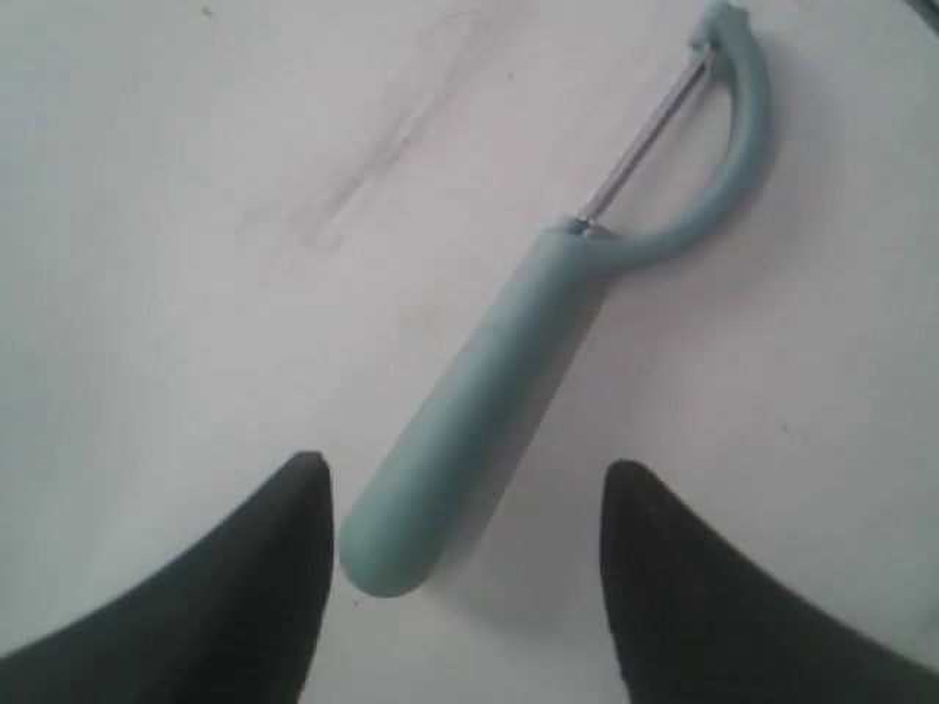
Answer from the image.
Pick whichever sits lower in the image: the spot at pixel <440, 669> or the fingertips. the spot at pixel <440, 669>
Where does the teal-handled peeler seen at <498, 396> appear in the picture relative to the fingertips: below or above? above
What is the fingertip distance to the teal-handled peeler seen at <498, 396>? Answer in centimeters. 4.8 cm
